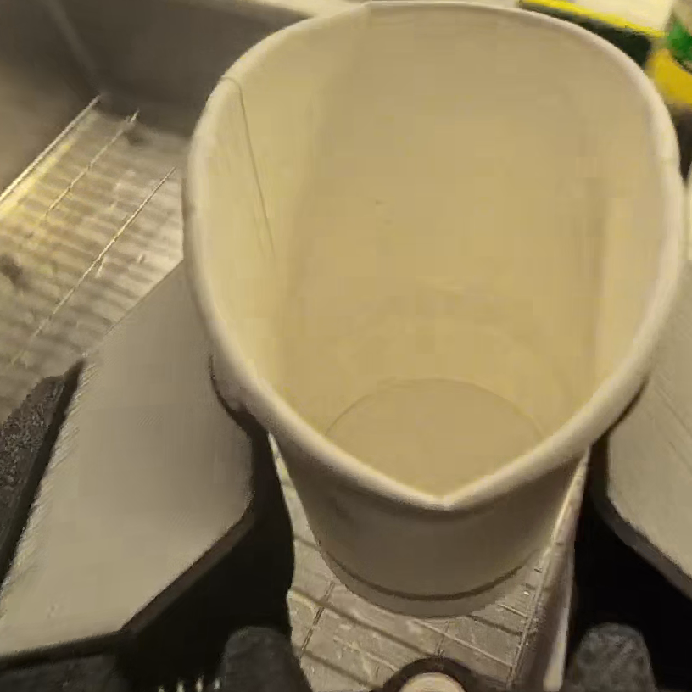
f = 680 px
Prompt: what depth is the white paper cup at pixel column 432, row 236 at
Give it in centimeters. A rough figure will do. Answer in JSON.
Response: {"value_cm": 16}

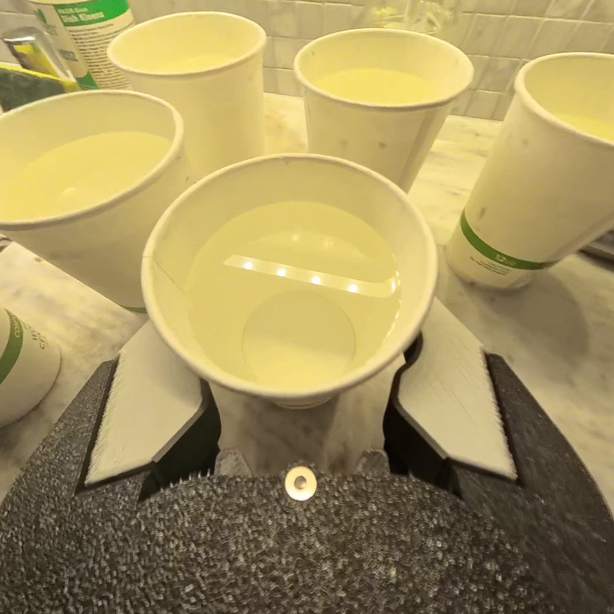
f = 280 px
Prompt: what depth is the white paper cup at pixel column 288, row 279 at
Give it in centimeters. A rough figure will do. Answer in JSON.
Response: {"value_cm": 12}

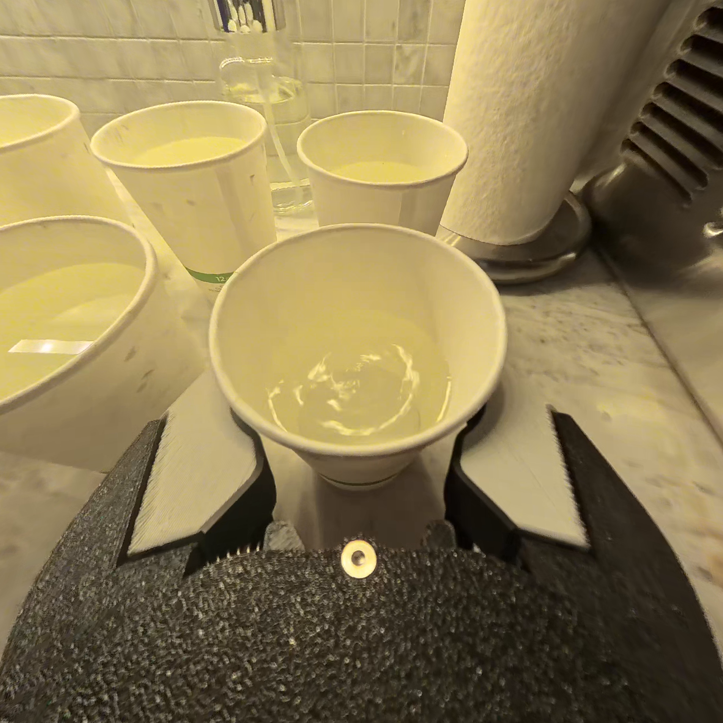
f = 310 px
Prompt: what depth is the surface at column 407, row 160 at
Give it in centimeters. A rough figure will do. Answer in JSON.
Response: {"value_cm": 19}

